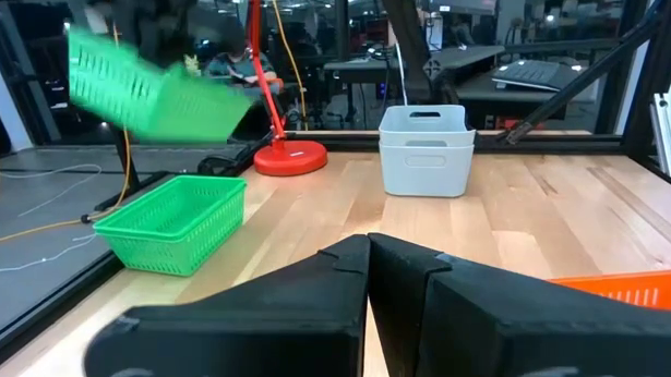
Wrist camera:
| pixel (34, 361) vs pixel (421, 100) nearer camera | Pixel (34, 361) |
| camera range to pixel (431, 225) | 19 in |
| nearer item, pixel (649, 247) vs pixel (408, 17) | Pixel (649, 247) |
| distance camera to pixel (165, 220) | 18 in |
